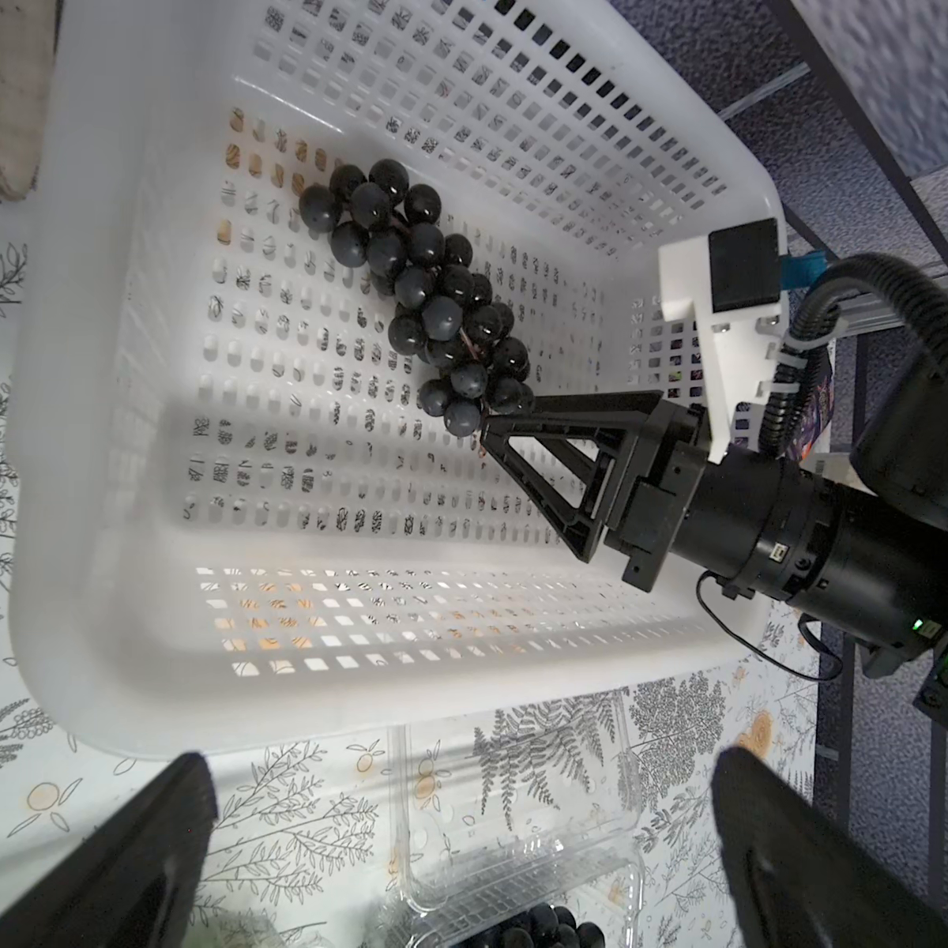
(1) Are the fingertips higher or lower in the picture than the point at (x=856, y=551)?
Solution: Lower
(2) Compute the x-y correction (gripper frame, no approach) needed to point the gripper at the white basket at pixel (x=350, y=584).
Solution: Left: 1.9 in, then down: 2.6 in
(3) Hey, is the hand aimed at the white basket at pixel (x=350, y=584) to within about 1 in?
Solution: No
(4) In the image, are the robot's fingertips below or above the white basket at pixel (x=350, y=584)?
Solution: Below
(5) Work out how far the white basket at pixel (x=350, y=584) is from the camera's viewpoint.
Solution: 9.6 in
